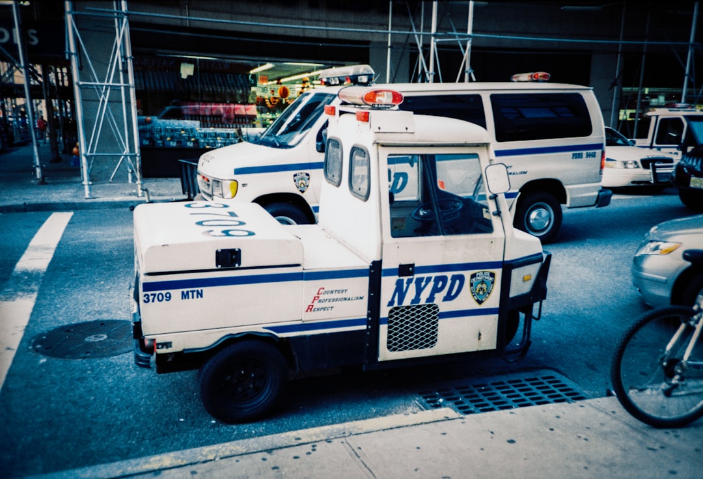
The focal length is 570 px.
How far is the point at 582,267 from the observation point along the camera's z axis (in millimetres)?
7875

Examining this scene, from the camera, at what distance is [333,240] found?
461 centimetres

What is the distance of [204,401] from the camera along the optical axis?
3.79 m

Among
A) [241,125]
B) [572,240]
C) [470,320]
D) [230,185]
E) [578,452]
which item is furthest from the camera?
[241,125]

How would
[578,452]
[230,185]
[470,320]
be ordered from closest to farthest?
[578,452] → [470,320] → [230,185]

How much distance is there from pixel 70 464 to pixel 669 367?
3.84 metres

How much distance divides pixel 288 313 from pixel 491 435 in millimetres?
1514

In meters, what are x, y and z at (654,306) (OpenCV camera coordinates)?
(3.08, 0.68, 5.82)

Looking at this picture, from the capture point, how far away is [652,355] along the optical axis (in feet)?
12.3

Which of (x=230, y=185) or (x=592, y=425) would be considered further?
(x=230, y=185)

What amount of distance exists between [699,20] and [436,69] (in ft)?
32.3

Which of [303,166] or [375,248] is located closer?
[375,248]

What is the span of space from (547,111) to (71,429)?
7514 millimetres

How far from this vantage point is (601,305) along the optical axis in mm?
6430

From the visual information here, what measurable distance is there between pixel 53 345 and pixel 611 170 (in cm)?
1200

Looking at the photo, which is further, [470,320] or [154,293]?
[470,320]

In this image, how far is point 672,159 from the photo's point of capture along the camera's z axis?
12703 mm

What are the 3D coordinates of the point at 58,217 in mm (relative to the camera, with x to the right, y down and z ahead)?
(-5350, -411, 10469)

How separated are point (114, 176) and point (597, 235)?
11376 mm

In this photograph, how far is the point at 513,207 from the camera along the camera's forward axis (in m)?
8.59

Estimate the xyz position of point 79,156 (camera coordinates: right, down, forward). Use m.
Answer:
(-7.60, -2.31, 15.97)

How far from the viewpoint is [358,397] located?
4.38m

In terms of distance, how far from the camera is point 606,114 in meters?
19.2
